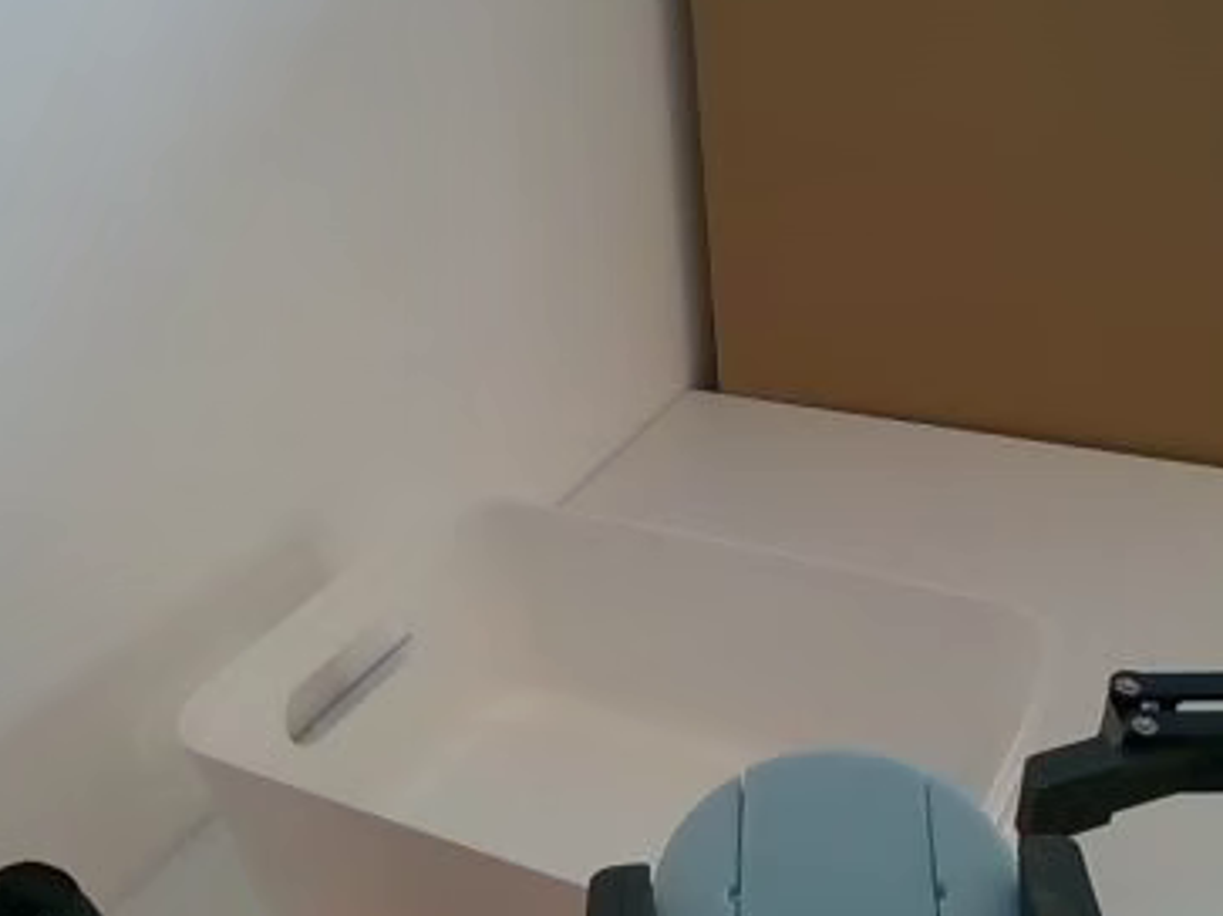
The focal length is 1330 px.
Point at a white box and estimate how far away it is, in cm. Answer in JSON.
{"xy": [476, 725], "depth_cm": 64.5}
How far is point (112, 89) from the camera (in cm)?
50.8
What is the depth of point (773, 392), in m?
0.943
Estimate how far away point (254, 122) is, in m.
0.575
